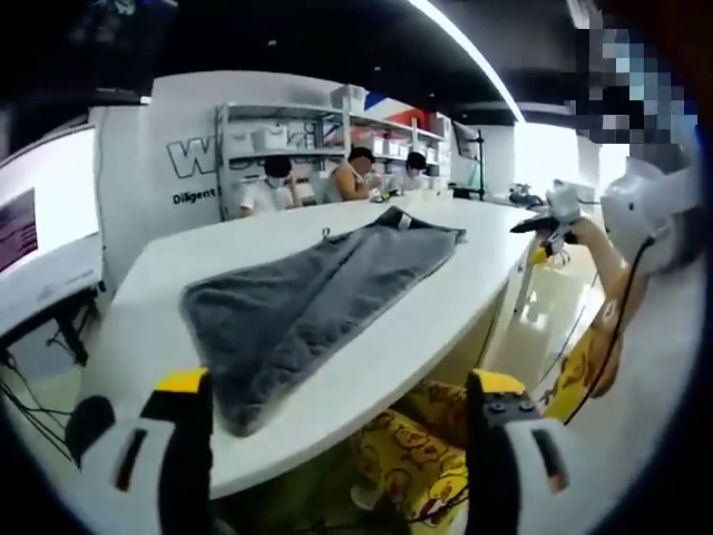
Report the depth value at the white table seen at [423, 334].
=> 9.8 inches
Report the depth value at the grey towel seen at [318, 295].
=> 13.0 inches
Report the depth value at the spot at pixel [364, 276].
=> 15.5 inches
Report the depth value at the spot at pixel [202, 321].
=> 10.7 inches
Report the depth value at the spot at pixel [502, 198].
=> 119.3 inches
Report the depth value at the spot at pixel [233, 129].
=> 88.6 inches
